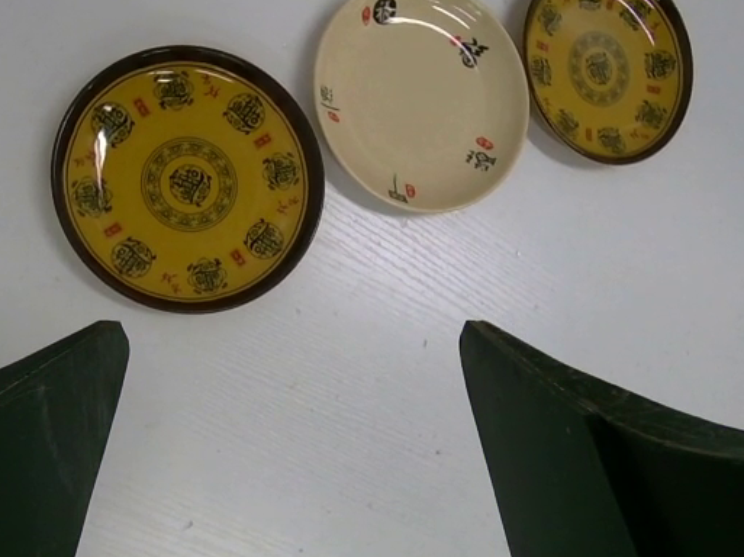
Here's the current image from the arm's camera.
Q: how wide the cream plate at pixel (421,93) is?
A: 6 in
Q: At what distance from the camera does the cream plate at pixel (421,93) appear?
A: 14 in
